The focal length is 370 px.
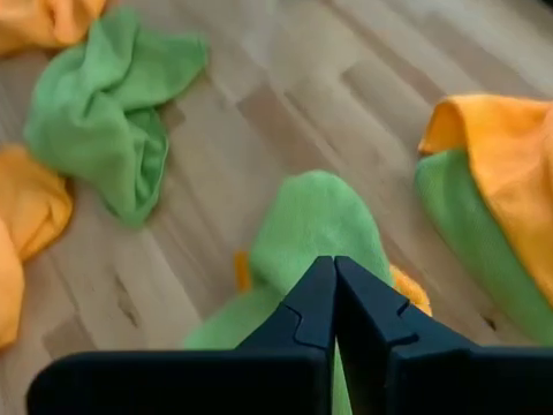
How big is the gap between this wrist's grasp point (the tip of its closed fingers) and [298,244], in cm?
16.2

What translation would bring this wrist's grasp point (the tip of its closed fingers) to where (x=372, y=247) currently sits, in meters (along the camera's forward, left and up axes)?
(0.147, -0.049, -0.009)

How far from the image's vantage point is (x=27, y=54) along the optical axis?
448 mm

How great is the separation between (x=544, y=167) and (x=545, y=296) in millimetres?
87

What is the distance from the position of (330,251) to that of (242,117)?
0.17 m

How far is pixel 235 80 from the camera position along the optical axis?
37.4 cm

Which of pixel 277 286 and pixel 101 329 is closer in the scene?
pixel 277 286

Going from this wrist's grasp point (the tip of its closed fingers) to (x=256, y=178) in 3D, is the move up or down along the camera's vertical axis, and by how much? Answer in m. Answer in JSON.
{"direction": "up", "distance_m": 0.045}

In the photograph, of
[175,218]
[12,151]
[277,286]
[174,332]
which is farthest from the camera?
[12,151]

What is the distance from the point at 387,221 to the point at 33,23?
0.42 meters

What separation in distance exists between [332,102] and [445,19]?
13.3cm

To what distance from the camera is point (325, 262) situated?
99 mm

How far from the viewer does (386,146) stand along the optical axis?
31.9 cm

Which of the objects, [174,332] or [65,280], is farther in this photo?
[65,280]

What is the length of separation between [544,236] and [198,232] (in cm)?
26.6

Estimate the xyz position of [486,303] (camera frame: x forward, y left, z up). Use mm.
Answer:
(268, -158, -72)

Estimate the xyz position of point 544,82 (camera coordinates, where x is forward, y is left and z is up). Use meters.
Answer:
(0.301, -0.228, 0.107)

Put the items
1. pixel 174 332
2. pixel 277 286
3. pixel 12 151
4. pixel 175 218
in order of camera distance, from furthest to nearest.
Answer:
1. pixel 12 151
2. pixel 175 218
3. pixel 174 332
4. pixel 277 286

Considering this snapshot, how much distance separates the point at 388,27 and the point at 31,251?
1.310 ft

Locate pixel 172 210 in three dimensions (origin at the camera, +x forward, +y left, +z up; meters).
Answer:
(0.350, 0.095, -0.003)

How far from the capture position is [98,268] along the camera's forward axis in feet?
1.15

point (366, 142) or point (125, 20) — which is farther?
point (125, 20)

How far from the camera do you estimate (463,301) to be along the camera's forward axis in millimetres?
273

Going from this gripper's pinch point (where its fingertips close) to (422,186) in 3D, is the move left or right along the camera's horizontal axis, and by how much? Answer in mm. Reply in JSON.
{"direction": "right", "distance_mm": 98}

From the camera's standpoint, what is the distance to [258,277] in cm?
27.8

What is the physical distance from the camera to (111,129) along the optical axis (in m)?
0.32

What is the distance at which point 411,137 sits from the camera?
31.6 centimetres
